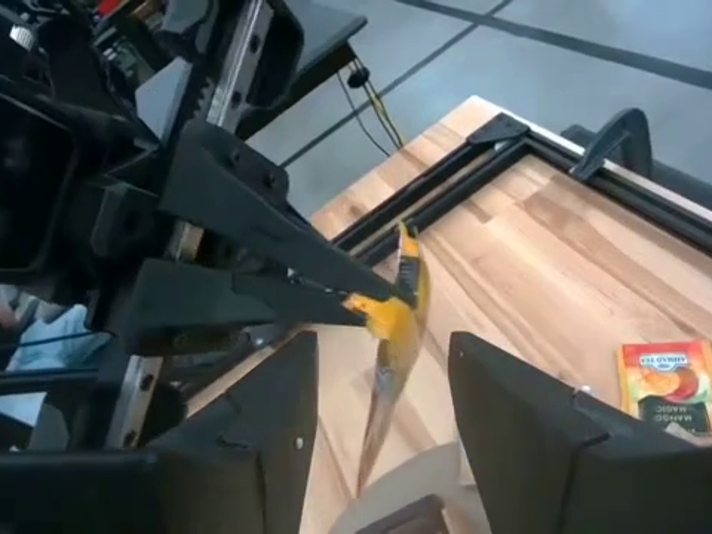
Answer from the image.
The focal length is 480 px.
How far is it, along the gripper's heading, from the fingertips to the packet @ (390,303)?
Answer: around 3.0 cm
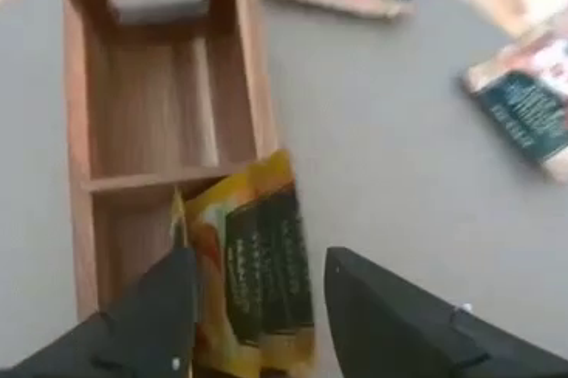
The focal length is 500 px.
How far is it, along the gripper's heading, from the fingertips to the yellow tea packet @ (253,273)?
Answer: around 4.1 cm
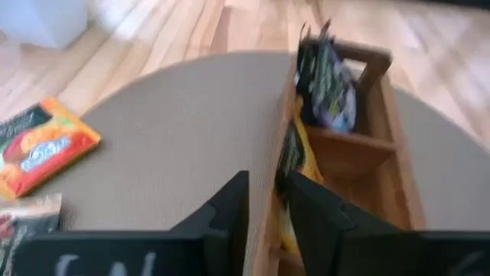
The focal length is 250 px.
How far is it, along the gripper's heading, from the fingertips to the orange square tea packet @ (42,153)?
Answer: around 6.3 cm
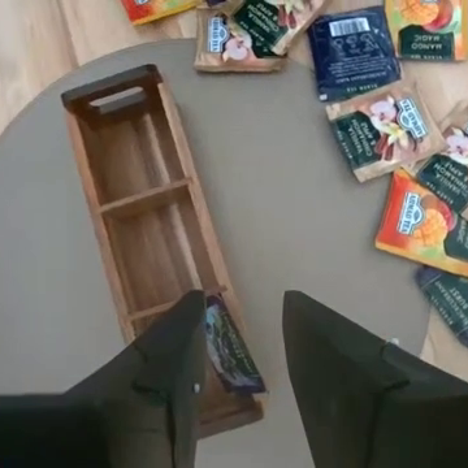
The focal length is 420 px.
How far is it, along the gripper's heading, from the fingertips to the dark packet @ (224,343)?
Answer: around 13.1 cm
